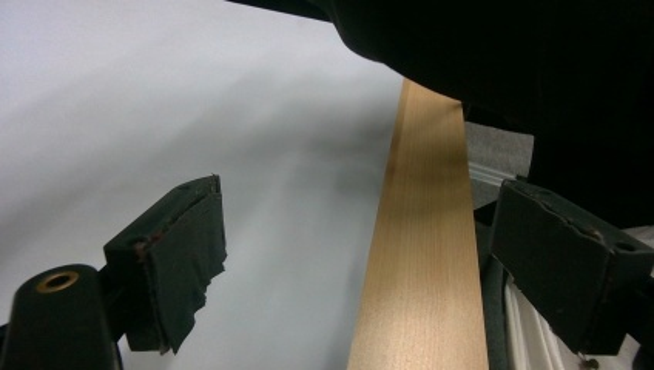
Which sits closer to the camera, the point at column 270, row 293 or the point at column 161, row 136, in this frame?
the point at column 270, row 293

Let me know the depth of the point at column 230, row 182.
8.5 in

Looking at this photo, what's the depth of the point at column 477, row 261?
8.8 in

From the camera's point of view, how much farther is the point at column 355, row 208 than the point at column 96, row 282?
6.2 in

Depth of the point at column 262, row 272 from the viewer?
6.9 in

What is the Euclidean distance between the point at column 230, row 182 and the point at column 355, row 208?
3.3 in

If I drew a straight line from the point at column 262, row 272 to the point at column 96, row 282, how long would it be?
4.6 in

